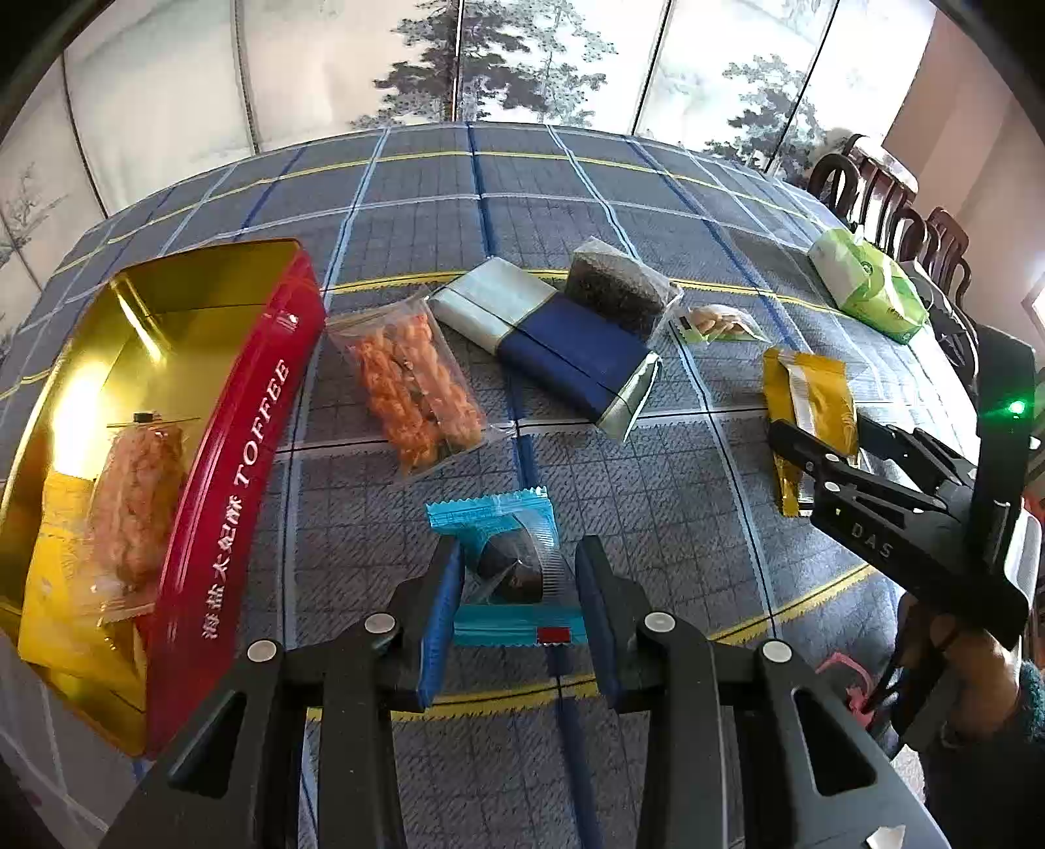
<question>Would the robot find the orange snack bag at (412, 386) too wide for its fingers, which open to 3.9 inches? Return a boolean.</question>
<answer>False</answer>
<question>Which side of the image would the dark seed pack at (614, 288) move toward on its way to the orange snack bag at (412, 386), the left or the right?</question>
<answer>Left</answer>
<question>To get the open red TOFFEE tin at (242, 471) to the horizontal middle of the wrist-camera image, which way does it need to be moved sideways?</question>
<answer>Right</answer>
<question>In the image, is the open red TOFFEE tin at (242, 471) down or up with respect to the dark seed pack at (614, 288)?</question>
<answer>Down</answer>
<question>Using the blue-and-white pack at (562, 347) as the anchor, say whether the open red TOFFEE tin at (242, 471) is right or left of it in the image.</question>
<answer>Left</answer>
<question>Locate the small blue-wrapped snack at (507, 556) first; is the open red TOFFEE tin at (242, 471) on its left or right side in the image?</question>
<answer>Left</answer>
